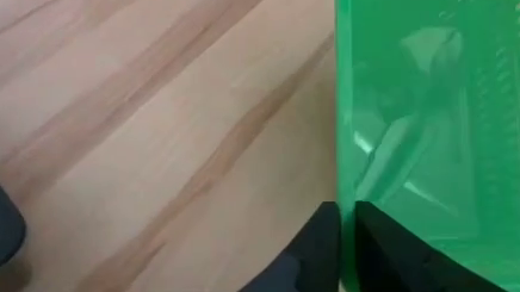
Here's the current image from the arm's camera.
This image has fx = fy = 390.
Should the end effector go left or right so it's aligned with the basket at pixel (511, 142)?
right
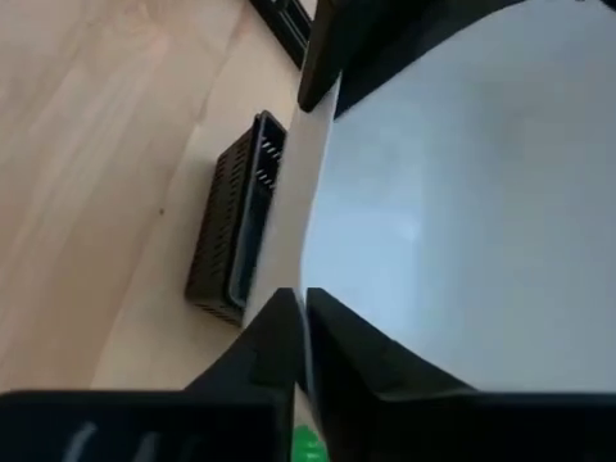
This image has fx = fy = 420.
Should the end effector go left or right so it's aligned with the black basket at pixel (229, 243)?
left
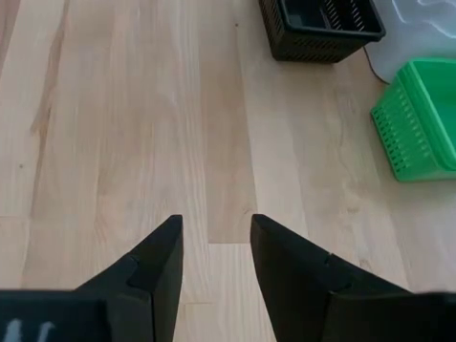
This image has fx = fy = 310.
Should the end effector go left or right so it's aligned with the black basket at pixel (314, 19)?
right
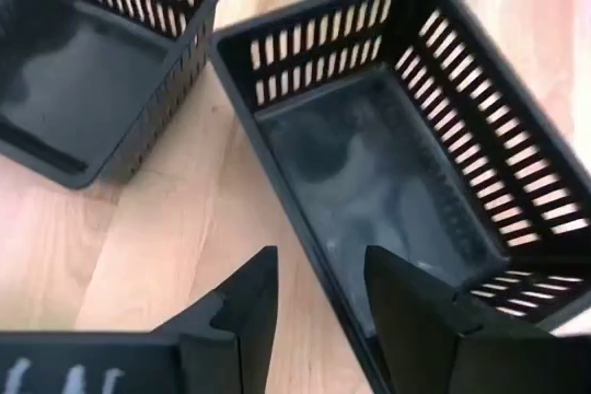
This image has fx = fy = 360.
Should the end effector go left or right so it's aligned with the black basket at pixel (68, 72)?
left
